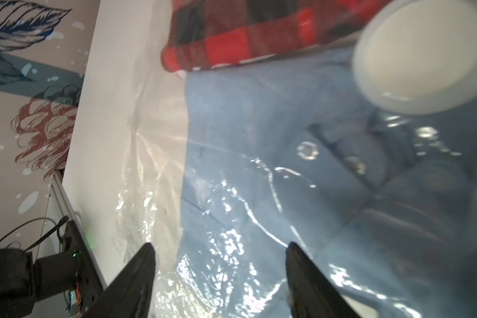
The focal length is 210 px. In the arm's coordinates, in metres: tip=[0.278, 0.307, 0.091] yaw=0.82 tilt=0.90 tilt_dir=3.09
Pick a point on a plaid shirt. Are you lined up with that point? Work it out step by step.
Plaid shirt: pixel (257, 5)
Spot straight below the gripper: (273, 228)
Gap right in the image ≈ 0.004 m
Gap up in the image ≈ 0.146 m
Image right, in the arm's axes = (cos(yaw), sin(yaw)) = (cos(0.82), sin(0.82)) = (0.682, 0.731)
Image up, in the arm's axes = (-sin(yaw), cos(yaw)) = (-0.731, 0.682)
Move = gap right * image right + gap up * image up = 0.004 * (0.682, 0.731) + 0.146 * (-0.731, 0.682) = (-0.104, 0.102) m
Target = tip + move = (0.278, 0.307) + (-0.104, 0.102) = (0.174, 0.409) m
Distance to move = sqrt((-0.104)^2 + 0.102^2) = 0.146 m
Lined up (within 0.02 m)? 0.146 >= 0.02, so no
